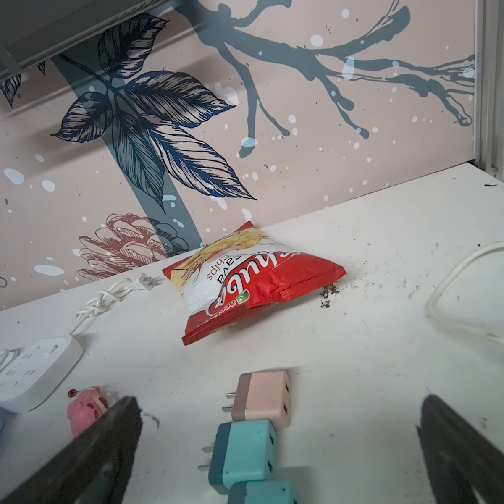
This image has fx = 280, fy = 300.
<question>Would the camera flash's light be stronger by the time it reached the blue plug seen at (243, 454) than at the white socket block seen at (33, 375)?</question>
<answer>yes</answer>
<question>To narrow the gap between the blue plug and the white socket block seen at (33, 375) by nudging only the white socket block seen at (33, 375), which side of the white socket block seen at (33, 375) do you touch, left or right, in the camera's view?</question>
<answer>left</answer>
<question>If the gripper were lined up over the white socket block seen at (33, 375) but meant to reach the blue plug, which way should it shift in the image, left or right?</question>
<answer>right</answer>
